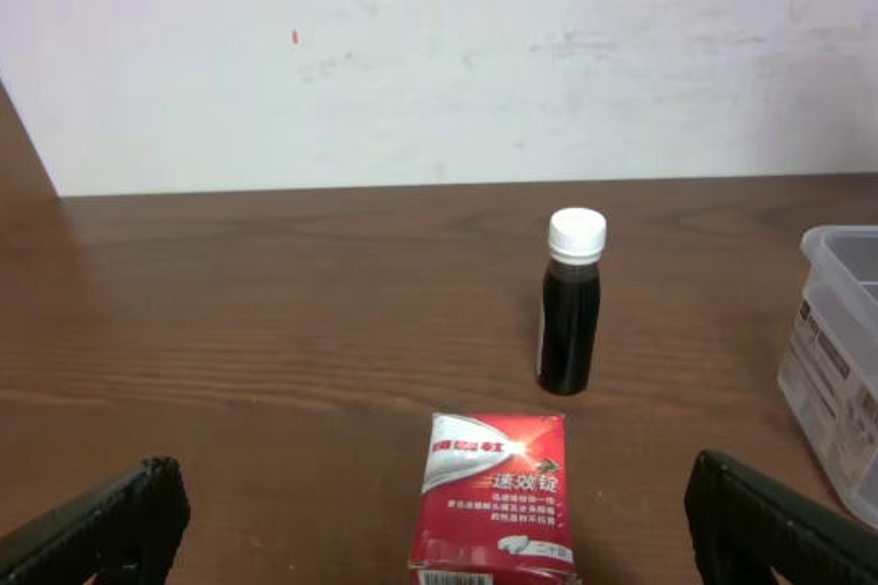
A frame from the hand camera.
Tell me whether the white printed sticker seen at (844,420) or the white cap seen at (576,225) is closer to the end effector's fingertips.
A) the white printed sticker B) the white cap
B) the white cap
Sideways, where's the red box seen at (493,528) compared to the fingertips?
A) 1.1 inches right B) 1.1 inches left
A) 1.1 inches right
Along the gripper's forward direction, how far do the fingertips have left to the red box seen at (493,528)?
A) 4.0 inches B) 6.1 inches C) 2.6 inches
C) 2.6 inches
Distance between end-effector fingertips and the bottle seen at (569,283)?
A) 15.8 inches B) 4.5 inches C) 8.4 inches D) 29.7 inches
C) 8.4 inches
Quick check: fingertips to the container seen at (859,376), along the approach axis, how far?
A) 3.0 inches B) 4.7 inches
B) 4.7 inches
Give the horizontal offset in the image from the fingertips to the container seen at (859,376).
A) 7.5 inches right B) 7.5 inches left
A) 7.5 inches right
As viewed from the wrist camera, by how much is the red box seen at (493,528) above or below the gripper's line?
A) 3.7 inches up B) 3.7 inches down
B) 3.7 inches down
